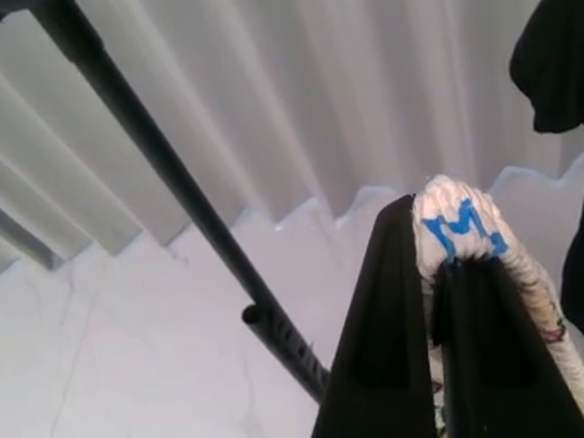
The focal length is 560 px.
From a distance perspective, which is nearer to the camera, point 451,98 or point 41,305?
point 451,98

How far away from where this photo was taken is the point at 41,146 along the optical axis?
145.4cm

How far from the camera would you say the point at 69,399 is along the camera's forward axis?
1.524 meters

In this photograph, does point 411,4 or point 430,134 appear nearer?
point 411,4

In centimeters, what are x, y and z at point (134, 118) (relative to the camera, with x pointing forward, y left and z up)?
(40.3, 10.7, 6.9)

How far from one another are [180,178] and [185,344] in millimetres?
1120

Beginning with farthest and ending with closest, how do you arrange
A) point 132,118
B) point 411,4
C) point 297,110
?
point 297,110 → point 411,4 → point 132,118

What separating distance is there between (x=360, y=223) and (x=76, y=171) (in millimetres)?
761

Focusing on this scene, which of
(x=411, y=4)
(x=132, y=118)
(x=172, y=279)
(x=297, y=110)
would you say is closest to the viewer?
(x=132, y=118)

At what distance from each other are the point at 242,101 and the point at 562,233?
860 millimetres

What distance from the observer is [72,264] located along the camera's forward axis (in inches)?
70.70

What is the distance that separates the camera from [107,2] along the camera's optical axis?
3.723 ft

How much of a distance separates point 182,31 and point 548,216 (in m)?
0.986

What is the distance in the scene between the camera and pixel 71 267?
179.3cm

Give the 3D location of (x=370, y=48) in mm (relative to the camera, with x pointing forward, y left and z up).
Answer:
(1180, -171, 364)

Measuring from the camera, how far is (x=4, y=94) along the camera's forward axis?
4.340ft

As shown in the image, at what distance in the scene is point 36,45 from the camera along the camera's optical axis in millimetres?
1221

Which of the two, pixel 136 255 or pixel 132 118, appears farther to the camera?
pixel 136 255

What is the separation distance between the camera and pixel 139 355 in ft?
5.023

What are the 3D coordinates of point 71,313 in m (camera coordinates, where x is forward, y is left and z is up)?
(1.692, 0.626, -0.276)

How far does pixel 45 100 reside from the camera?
1.337 metres

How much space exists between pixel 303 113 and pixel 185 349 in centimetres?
68.4

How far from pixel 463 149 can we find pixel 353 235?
1.258 ft
